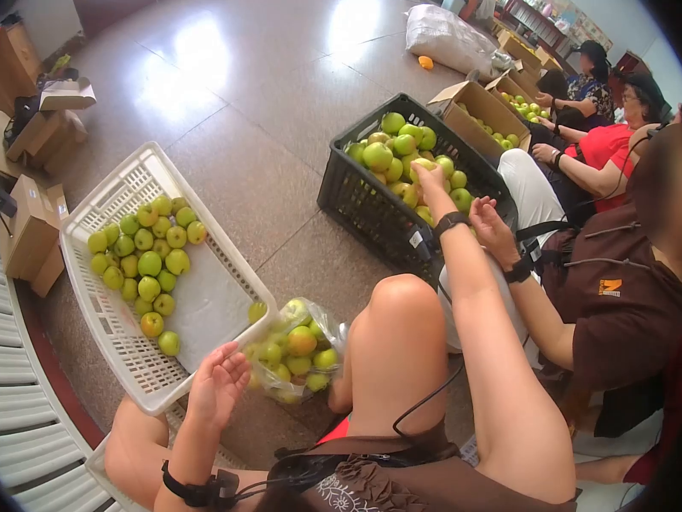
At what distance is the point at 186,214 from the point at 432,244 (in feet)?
2.127

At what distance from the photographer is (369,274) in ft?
2.593

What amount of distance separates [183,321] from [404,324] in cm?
60.5

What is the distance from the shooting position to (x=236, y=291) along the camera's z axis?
68.4cm

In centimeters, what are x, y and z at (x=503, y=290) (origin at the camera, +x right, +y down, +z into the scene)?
(29.9, 6.4, 41.0)

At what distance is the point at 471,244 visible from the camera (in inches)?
13.51

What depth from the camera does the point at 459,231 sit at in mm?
366

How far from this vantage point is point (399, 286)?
0.337 m

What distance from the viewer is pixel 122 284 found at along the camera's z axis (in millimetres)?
512

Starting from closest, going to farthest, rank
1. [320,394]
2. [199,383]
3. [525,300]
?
[199,383], [525,300], [320,394]

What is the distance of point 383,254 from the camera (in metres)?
0.793

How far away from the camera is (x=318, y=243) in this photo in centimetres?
77.7

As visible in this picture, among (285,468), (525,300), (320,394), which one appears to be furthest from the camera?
(320,394)

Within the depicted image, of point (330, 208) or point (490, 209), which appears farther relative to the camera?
point (330, 208)

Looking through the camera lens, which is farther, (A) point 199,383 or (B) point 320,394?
(B) point 320,394

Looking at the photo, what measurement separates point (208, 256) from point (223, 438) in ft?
1.794

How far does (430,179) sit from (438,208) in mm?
73

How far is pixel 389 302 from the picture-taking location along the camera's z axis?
33.4cm

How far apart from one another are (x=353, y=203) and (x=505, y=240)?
412 millimetres

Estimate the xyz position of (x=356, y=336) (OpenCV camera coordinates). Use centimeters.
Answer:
(2.2, 11.3, 35.6)

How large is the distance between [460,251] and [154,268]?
70.8 cm

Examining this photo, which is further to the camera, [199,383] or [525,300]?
[525,300]

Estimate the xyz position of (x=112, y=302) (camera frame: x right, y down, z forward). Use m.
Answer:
(-0.568, 0.125, 0.462)
